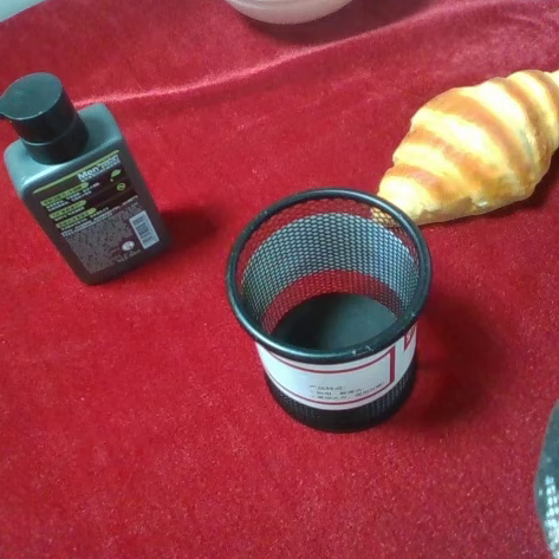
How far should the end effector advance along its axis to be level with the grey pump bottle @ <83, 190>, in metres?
around 0.281 metres

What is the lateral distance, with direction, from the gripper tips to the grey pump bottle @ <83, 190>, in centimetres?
8.1 centimetres to the left

